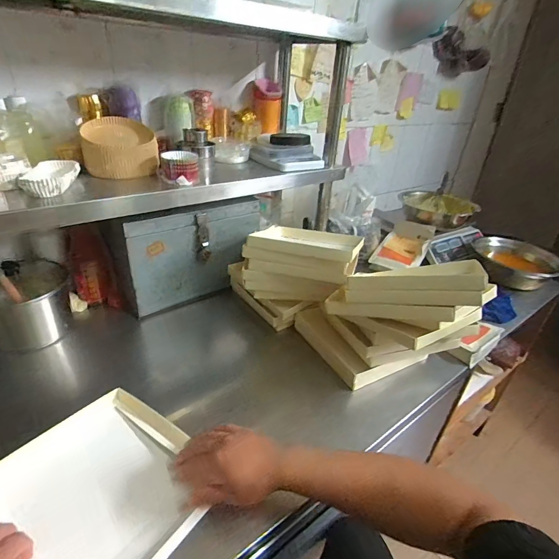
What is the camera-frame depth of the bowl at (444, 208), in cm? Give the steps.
Edges: (398, 195), (471, 219)
True span across the line of sight ≈ 27.5 cm
Span in the image = √((471 − 398)² + (219 − 195)²) = 77 px
Focal length ≈ 360 px
Distance from the camera = focal length × true span / span in the image = 360 × 27.5 / 77 = 128.6 cm
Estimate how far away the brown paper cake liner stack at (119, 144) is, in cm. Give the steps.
Edges: (80, 147), (158, 147)
True span across the line of sight ≈ 17.0 cm
Span in the image = 158 − 80 = 78 px
Distance from the camera = focal length × true span / span in the image = 360 × 17.0 / 78 = 78.5 cm
